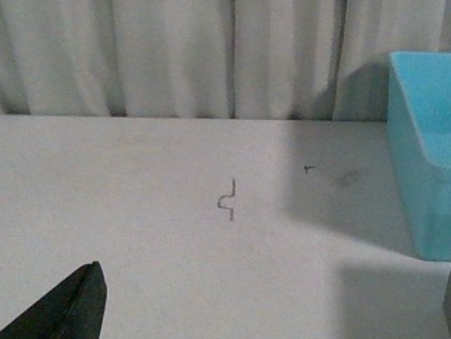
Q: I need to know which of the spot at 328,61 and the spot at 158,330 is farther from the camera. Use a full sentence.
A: Between the spot at 328,61 and the spot at 158,330, the more distant from the lens is the spot at 328,61.
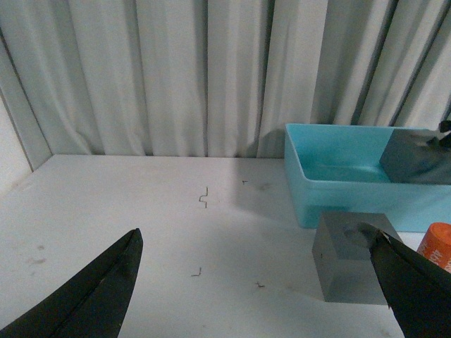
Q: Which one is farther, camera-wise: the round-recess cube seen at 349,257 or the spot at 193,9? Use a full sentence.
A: Between the round-recess cube seen at 349,257 and the spot at 193,9, the greater distance from the camera belongs to the spot at 193,9.
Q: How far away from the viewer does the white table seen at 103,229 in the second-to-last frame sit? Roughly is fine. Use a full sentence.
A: Looking through the camera, the white table seen at 103,229 in the second-to-last frame is about 21 in away.
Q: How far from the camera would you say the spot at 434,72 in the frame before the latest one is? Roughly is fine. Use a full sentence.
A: The distance between the lens and the spot at 434,72 in the frame before the latest one is 24 in.
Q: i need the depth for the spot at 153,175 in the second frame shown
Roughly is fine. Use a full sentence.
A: The depth of the spot at 153,175 in the second frame shown is 24 in.
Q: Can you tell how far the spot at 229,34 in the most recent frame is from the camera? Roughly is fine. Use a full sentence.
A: The range from the camera to the spot at 229,34 in the most recent frame is 20 in.
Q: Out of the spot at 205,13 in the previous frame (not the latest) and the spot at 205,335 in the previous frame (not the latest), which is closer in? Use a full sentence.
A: The spot at 205,13 in the previous frame (not the latest) and the spot at 205,335 in the previous frame (not the latest) differ in depth, and the closer of them is the spot at 205,335 in the previous frame (not the latest).
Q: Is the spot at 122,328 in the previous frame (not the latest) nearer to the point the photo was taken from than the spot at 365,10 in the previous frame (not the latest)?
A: Yes.
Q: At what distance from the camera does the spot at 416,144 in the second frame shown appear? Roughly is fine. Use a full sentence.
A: The spot at 416,144 in the second frame shown lies at roughly 19 in from the camera.
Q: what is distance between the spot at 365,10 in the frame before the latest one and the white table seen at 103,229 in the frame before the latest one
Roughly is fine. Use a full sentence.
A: The real-world distance between the spot at 365,10 in the frame before the latest one and the white table seen at 103,229 in the frame before the latest one is approximately 14 in.
